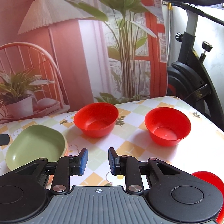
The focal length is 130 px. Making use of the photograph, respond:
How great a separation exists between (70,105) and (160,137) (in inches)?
17.47

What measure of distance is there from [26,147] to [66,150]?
128 mm

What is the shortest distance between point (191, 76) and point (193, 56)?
0.108 meters

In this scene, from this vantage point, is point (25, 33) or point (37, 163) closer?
point (37, 163)

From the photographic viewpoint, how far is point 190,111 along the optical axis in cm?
40.0

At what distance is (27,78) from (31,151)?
12.31 inches

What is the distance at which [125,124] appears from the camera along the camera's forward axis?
0.373 metres

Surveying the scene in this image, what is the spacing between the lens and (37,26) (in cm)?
33.3

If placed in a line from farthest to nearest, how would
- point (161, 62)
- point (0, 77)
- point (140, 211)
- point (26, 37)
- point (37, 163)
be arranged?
point (161, 62) → point (0, 77) → point (26, 37) → point (37, 163) → point (140, 211)

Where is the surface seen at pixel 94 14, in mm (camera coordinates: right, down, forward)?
(-54, -379, 388)

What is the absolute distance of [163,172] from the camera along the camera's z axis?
0.252 ft

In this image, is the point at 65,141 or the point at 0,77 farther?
the point at 0,77

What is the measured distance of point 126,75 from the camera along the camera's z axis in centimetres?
57.7

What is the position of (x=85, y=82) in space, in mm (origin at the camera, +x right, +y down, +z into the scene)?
(-114, -127, 540)

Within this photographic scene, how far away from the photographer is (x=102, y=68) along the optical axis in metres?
0.528

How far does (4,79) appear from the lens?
1.238 ft

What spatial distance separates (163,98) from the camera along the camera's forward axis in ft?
1.576
